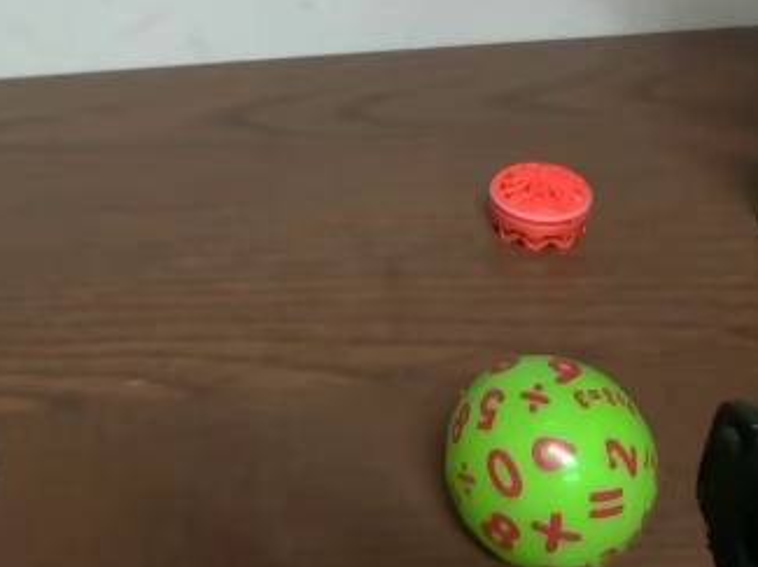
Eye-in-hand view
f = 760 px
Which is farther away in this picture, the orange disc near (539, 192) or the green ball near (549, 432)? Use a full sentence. Of the orange disc near (539, 192) and the green ball near (549, 432), the more distant from the viewpoint is the orange disc.
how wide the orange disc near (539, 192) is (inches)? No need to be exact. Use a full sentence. The orange disc near (539, 192) has a width of 2 inches.
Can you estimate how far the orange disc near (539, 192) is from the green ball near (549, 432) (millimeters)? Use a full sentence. The 3D distance between the green ball near (549, 432) and the orange disc near (539, 192) comes to 191 millimeters.
